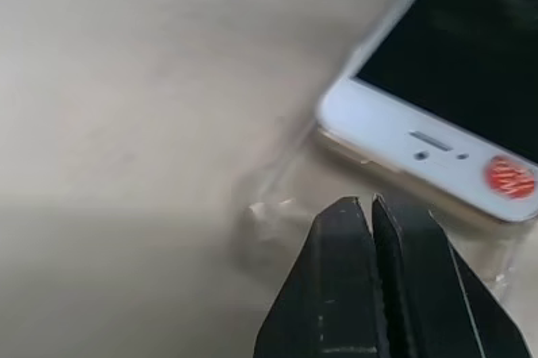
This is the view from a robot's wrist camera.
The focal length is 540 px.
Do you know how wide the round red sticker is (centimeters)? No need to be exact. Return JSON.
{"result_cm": 1}
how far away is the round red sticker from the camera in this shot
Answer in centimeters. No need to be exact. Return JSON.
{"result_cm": 12}
